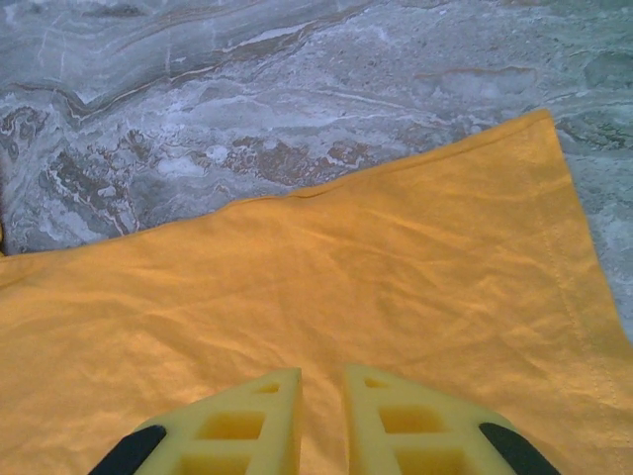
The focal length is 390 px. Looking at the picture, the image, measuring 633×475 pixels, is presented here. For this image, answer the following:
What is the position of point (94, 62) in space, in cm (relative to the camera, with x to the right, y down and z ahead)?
(-18.4, -14.5, 31.5)

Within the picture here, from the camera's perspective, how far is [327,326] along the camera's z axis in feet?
0.730

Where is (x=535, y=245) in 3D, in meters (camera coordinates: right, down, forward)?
(0.114, 0.004, 0.201)

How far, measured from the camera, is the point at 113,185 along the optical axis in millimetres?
285

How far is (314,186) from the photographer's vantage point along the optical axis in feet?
0.789

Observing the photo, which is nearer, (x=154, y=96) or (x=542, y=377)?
(x=542, y=377)

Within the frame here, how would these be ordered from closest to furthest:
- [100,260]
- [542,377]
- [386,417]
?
1. [386,417]
2. [542,377]
3. [100,260]

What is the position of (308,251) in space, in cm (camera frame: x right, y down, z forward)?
(-0.6, 0.8, 23.4)

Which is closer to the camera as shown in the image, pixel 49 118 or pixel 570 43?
pixel 570 43

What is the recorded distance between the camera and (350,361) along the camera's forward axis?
0.218 meters

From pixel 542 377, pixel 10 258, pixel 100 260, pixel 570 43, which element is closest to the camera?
pixel 542 377

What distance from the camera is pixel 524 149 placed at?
8.17 inches

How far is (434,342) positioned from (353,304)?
0.048 m

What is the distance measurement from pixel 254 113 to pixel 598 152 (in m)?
0.206

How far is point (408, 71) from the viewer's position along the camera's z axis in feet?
0.788

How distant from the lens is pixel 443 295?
0.209 metres

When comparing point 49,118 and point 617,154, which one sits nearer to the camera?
point 617,154

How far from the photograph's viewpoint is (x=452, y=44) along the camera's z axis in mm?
236

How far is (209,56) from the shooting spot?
28.4cm

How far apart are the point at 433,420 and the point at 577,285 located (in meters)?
0.166

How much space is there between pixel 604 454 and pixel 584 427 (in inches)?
0.51

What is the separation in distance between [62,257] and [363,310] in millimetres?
225

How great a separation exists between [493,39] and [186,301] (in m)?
0.249
